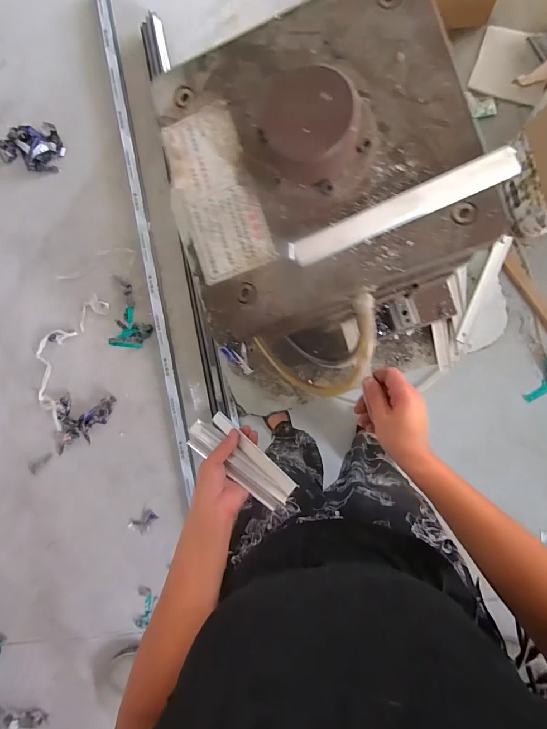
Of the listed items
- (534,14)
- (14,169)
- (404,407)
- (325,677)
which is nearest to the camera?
(325,677)

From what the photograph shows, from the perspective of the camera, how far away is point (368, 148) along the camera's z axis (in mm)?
254

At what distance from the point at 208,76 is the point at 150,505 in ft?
5.270

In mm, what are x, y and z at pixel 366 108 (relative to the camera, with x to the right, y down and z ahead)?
(68, -185, 259)

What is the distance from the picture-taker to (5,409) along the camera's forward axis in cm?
170.2

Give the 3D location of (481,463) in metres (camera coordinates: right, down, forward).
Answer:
(0.787, 0.374, 1.355)

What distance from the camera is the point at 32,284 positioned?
1642 millimetres

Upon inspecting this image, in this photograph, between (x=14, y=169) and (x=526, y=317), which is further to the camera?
(x=14, y=169)

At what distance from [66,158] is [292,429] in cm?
152.5

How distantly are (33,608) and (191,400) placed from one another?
1384 millimetres

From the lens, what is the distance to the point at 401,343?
525 millimetres

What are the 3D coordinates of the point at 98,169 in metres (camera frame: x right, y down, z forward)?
(-0.785, -0.873, 1.611)

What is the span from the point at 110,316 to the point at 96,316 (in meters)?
0.059

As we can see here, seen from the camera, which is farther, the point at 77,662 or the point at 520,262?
the point at 77,662

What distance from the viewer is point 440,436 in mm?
1436

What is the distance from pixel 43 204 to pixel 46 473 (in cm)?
122.6

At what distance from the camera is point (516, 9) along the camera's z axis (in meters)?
1.255

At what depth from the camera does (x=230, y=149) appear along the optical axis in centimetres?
28.5

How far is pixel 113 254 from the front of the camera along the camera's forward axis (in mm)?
1607

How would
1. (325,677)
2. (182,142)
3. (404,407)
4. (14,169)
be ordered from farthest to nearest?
(14,169) > (404,407) > (182,142) > (325,677)

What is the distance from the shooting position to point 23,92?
5.002ft

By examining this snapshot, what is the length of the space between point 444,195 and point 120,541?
180.7 centimetres

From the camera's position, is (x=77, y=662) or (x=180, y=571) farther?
(x=77, y=662)
